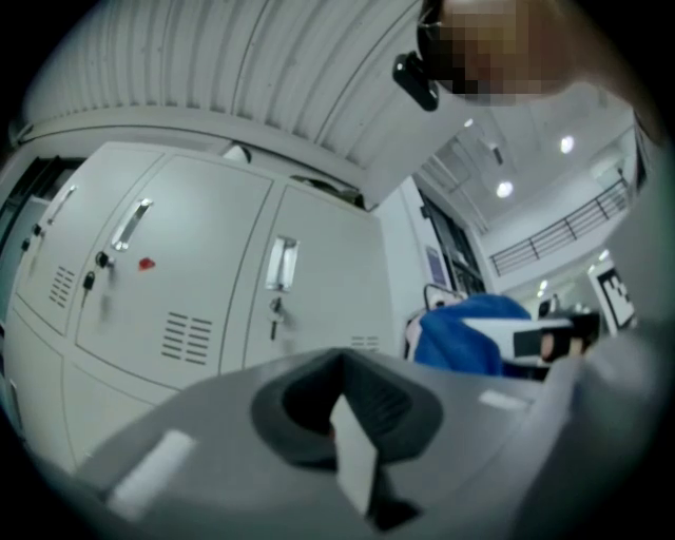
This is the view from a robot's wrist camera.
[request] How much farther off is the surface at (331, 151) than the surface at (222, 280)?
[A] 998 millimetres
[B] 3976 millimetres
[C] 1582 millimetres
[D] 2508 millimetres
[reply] A
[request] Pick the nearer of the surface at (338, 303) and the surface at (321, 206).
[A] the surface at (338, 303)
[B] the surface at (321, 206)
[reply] A
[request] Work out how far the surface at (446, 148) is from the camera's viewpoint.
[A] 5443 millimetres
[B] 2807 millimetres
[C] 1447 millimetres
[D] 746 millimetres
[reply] B
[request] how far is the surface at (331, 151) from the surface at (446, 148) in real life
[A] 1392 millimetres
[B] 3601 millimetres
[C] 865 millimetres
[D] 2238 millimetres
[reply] B
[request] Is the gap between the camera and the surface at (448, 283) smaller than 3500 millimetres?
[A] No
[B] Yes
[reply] B
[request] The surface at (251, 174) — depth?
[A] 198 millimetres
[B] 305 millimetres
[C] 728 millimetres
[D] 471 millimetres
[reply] B
